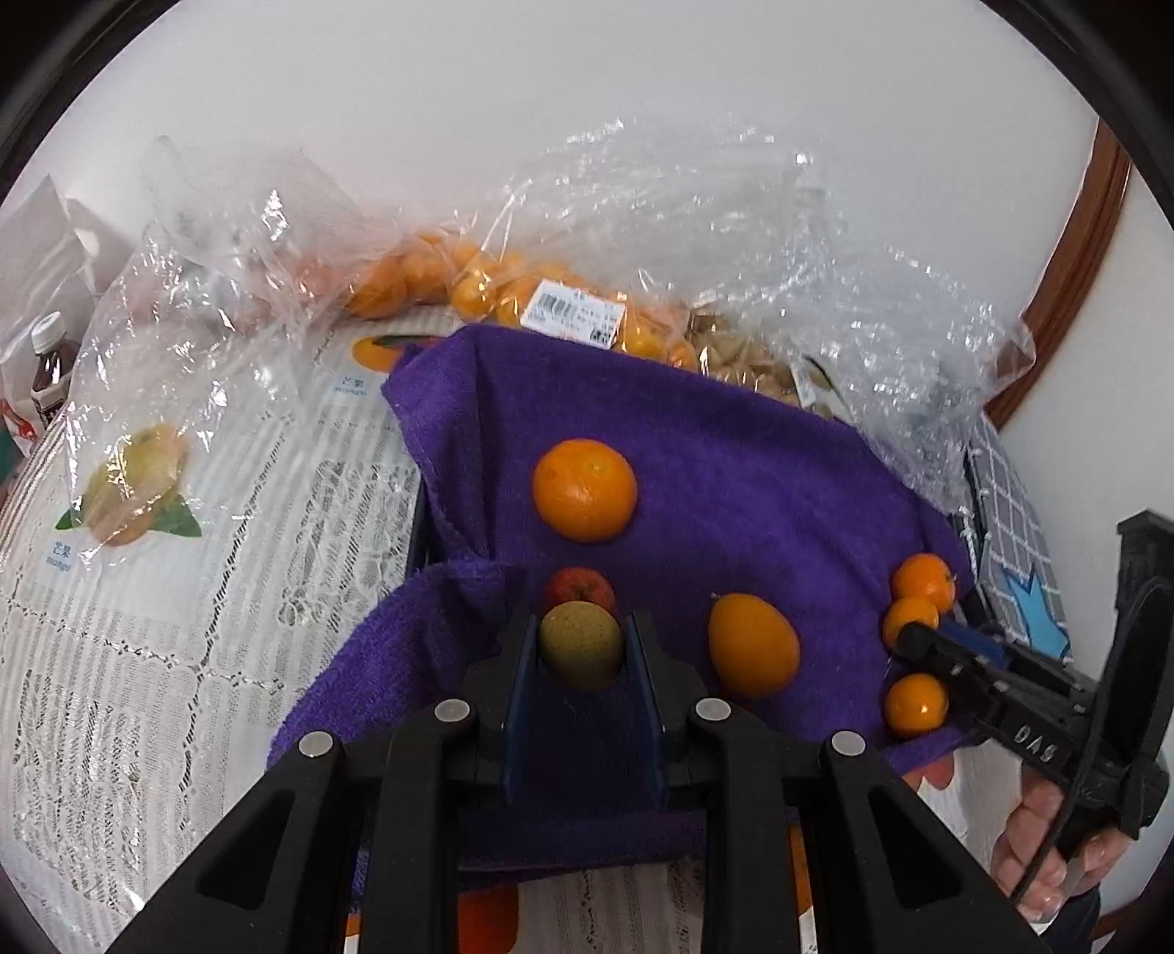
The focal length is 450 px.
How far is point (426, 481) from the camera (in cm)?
13.3
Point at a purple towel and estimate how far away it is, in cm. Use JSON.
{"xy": [734, 500], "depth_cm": 22.7}
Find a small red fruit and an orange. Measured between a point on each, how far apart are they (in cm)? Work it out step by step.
Small red fruit: at (580, 588), depth ≈ 14.3 cm
Orange: at (585, 490), depth ≈ 16.1 cm
Offset across the image ≈ 3.2 cm
Depth offset = 16.1 − 14.3 = 1.8 cm
Straight-line distance = √(offset across the image² + depth offset²) = √(3.2² + 1.8²) = 3.7 cm
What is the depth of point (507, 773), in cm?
6.8
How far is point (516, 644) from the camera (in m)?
0.101
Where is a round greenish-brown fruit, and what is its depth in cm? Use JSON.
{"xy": [580, 650], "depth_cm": 10.8}
